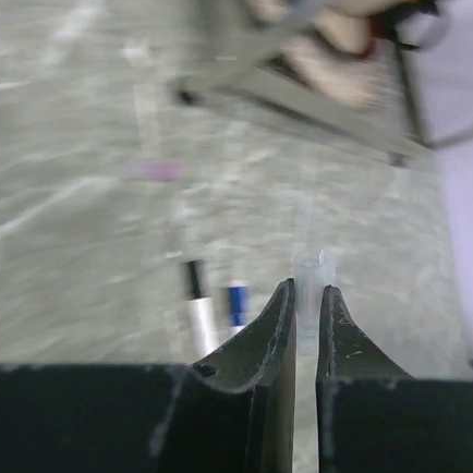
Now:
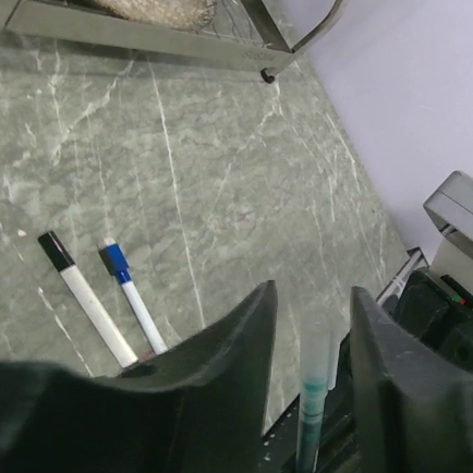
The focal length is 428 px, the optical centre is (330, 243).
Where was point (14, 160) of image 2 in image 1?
[190, 188]
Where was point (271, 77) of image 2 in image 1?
[400, 163]
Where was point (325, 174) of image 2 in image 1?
[420, 266]
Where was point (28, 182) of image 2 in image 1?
[194, 210]
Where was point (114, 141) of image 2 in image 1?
[266, 190]
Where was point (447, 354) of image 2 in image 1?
moved
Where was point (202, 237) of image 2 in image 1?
hidden
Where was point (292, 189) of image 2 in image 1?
[390, 272]
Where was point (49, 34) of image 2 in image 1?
[257, 93]
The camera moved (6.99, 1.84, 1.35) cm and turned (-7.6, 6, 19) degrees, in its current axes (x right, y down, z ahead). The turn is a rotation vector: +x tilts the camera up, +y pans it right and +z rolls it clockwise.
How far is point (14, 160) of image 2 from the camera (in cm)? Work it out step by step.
In image 1: (190, 188)
Lens distortion: too large to triangulate
Estimated depth ≈ 31.8 cm
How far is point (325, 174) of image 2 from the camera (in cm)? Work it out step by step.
In image 1: (420, 266)
Lens distortion: small
Corrected for the turn = (420, 266) rotated by (7.6, -6, -19) degrees = (368, 187)
Shift in x = 368 - 325 = 43 px
Pixels from centre = 368 - 330 = 38 px
Depth = (focal length * move right - pixels from centre * move ahead) / shift = (428 * 6.99 - 38 * 1.35) / 43 = (2991.72 - 51.3) / 43 = 2940.42 / 43 = 68.4 cm
